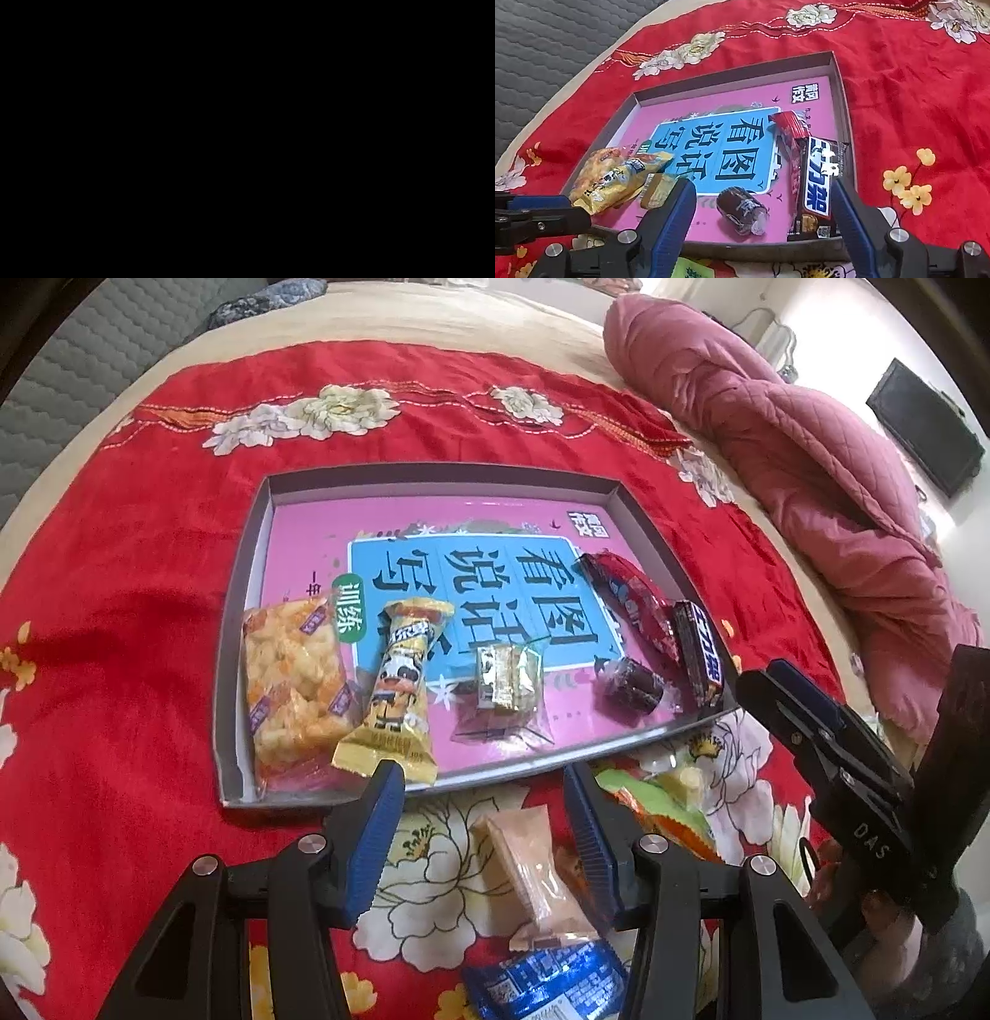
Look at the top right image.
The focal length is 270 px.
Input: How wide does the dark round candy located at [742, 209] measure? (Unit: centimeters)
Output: 2.4 cm
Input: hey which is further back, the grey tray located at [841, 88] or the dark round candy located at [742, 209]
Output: The grey tray
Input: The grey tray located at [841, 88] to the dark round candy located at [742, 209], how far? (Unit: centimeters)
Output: 14.7 cm
